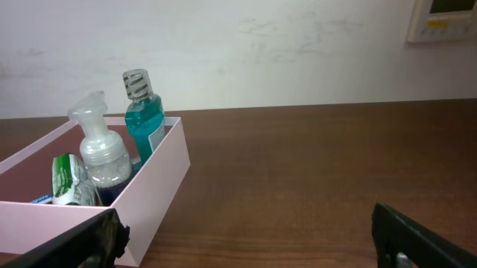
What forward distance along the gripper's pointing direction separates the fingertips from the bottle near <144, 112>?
That'd be 22.2cm.
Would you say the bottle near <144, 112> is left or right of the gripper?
Left.
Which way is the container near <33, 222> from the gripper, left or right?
Left.
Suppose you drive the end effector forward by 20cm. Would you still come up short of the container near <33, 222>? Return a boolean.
False
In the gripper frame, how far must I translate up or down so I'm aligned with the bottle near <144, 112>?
It's 3.4cm down in the gripper's frame.
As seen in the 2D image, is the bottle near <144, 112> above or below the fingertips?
In the 2D image, the bottle near <144, 112> is above the fingertips.
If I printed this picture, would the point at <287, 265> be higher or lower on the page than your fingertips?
The point at <287, 265> is lower in the picture.
